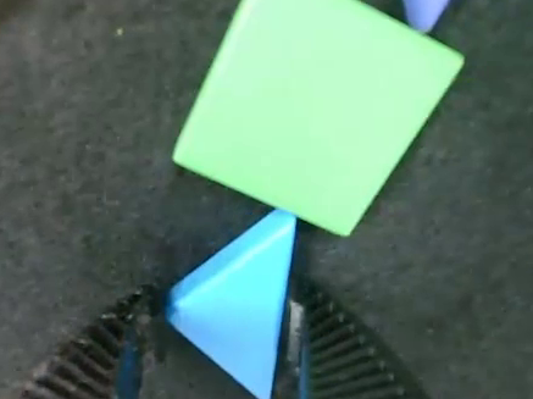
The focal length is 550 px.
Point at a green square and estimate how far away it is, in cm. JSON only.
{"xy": [316, 94], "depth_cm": 9.4}
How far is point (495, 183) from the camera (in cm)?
10.8
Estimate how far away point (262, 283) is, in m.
0.113
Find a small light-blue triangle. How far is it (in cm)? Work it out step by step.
Location: (238, 321)
Endpoints: (171, 291), (284, 308)
Span in pixels = √((284 − 171)² + (308 − 291)²) = 114 px
Physical span ≈ 2.5 cm
Distance = focal length × physical span / span in pixels = 550 × 2.5 / 114 = 12.1 cm
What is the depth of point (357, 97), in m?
0.094
